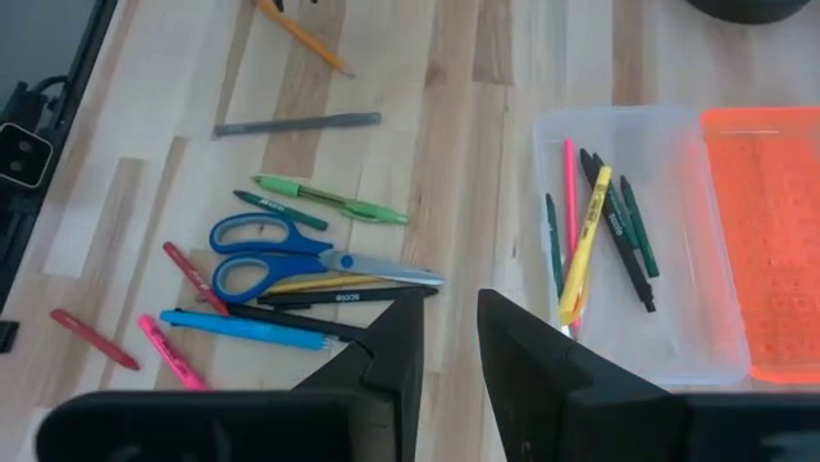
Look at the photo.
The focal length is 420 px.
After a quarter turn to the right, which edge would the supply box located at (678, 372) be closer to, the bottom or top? bottom
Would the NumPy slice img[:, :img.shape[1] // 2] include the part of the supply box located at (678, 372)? no
